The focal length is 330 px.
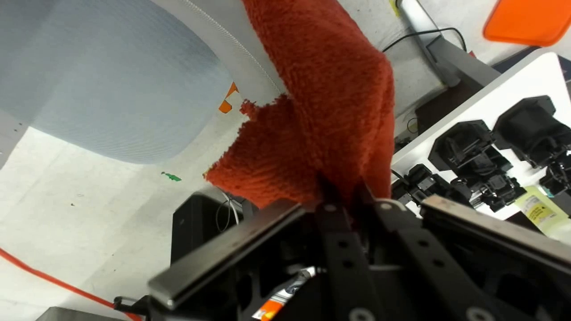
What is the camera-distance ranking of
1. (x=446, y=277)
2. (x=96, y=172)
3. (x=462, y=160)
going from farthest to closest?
(x=96, y=172)
(x=462, y=160)
(x=446, y=277)

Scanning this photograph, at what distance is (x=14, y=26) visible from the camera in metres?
0.613

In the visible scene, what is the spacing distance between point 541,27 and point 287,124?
167.4 centimetres

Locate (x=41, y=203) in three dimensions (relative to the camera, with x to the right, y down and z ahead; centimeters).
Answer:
(-106.7, 18.7, 143.5)

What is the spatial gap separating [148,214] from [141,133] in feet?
2.992

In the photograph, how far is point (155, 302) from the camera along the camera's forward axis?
0.083m

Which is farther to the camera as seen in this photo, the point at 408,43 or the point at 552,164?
the point at 408,43

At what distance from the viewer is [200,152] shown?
142.7 centimetres

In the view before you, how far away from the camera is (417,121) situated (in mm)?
1466

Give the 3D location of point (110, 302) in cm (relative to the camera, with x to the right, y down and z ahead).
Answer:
(-108.0, 88.7, 203.5)

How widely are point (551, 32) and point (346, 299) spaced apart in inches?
71.22

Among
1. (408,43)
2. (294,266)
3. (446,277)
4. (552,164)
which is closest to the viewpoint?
(446,277)

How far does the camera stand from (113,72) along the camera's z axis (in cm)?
70.8

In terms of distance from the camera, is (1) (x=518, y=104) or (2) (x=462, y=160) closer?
(2) (x=462, y=160)

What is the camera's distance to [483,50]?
4.496 feet

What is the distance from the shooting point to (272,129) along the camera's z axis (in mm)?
168

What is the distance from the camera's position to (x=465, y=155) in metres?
0.684

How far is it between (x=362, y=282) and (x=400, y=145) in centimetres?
155.2

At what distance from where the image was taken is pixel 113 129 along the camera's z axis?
79.2 cm

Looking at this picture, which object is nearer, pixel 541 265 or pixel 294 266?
pixel 541 265

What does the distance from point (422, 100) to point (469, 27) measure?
32.7 cm

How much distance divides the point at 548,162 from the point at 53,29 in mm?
1079

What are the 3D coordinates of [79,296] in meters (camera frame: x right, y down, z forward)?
(-1.205, 0.802, 1.925)
